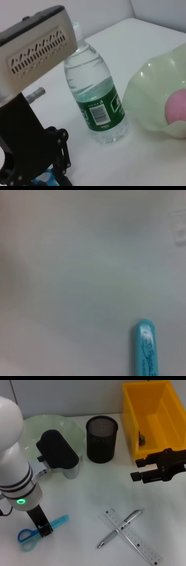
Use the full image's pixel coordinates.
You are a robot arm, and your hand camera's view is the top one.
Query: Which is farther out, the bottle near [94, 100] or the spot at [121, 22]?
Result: spot at [121, 22]
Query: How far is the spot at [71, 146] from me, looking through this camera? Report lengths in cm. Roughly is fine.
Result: 47
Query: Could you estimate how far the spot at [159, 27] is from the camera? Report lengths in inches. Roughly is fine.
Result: 30
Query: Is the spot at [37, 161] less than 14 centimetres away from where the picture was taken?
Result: No
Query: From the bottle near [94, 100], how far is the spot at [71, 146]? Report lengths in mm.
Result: 108
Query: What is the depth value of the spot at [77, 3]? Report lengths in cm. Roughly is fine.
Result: 83
